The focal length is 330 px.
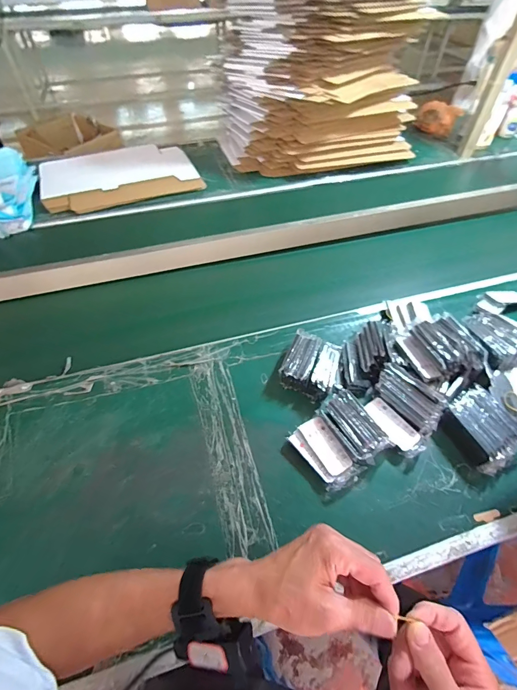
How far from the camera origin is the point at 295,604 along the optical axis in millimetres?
271

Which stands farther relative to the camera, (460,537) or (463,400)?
(463,400)

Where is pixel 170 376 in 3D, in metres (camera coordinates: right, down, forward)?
(-0.155, 0.056, 0.588)

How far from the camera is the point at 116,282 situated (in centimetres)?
73.3

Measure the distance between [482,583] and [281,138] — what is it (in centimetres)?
130.7

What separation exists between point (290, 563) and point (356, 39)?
1079 mm

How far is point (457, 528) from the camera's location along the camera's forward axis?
43.8 cm

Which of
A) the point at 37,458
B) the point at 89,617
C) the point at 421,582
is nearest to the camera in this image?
the point at 89,617

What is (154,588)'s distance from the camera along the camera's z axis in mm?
311

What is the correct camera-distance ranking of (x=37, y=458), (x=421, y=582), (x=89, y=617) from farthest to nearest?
1. (x=421, y=582)
2. (x=37, y=458)
3. (x=89, y=617)

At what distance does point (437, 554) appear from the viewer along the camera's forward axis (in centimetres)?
41.9

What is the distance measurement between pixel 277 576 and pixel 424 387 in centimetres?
36.0

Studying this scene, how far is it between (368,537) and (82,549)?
0.365 metres

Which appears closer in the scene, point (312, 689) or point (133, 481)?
point (133, 481)

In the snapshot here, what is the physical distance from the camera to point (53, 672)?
0.278 meters

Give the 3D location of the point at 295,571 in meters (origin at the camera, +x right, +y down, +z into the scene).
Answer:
(0.032, 0.193, 0.284)

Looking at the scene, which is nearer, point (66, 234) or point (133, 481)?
point (133, 481)

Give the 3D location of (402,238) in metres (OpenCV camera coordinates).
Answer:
(0.353, -0.261, 0.821)

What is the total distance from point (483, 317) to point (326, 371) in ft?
1.061

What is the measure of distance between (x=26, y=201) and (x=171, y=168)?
1.362ft

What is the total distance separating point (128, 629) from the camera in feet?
0.972

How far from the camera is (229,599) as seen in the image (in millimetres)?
284

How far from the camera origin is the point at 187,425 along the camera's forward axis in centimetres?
52.7
